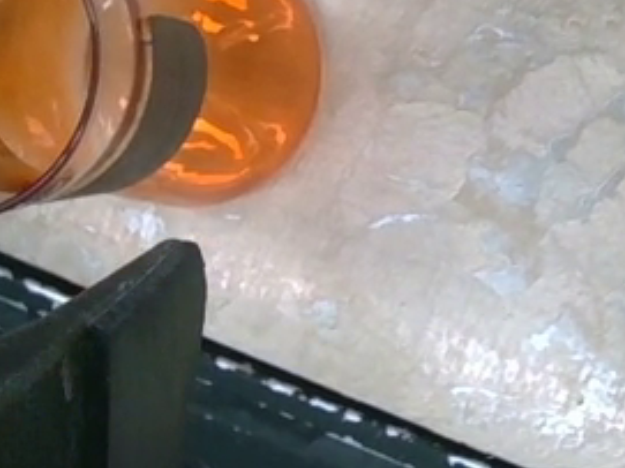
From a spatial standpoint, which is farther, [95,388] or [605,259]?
[605,259]

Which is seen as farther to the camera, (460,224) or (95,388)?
(460,224)

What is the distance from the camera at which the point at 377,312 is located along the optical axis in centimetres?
33.4

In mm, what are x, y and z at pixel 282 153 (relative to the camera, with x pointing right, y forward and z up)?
(-9, 327, 26)

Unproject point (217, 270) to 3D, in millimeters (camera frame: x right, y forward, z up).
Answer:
(-31, 350, -12)

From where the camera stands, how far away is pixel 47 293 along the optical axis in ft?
1.21

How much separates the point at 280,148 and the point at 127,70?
10.4 cm

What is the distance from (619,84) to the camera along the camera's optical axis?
301 mm

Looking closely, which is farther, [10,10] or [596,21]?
[596,21]

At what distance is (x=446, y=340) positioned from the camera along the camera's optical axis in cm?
32.8

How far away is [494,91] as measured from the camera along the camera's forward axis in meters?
0.31

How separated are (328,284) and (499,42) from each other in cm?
9.8

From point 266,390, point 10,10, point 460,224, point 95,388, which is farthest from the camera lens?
point 266,390

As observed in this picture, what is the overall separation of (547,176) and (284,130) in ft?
0.28

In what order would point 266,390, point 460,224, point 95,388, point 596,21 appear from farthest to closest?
point 266,390 → point 460,224 → point 596,21 → point 95,388

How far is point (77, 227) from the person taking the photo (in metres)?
0.36

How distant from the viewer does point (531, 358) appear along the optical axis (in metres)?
0.32

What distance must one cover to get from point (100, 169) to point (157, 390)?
11.2cm

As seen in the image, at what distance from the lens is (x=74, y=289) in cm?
36.7

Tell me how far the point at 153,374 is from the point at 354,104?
209 millimetres

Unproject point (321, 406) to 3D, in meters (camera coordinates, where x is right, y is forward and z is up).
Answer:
(0.004, 0.341, -0.057)

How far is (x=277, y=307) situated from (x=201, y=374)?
3.5cm

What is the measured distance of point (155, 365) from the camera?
13.0 cm
